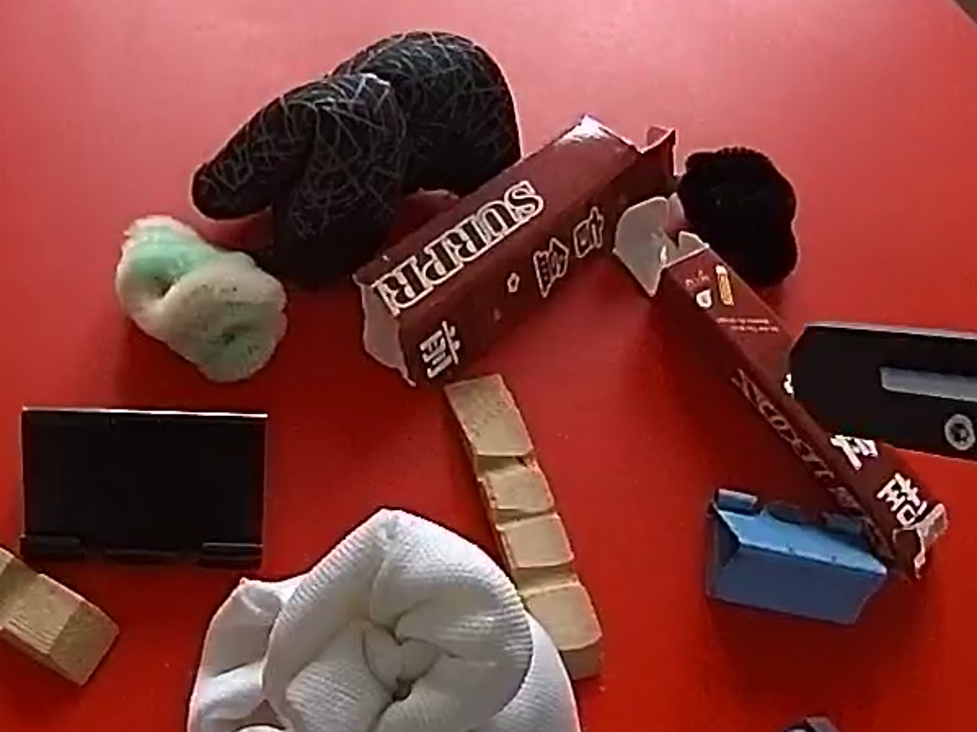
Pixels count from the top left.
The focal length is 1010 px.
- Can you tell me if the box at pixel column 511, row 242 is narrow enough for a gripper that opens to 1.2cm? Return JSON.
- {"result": false}
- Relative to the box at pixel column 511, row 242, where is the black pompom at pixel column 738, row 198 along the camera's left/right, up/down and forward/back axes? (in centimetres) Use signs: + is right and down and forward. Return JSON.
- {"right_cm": 5.5, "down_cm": -1.6, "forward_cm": 1.6}
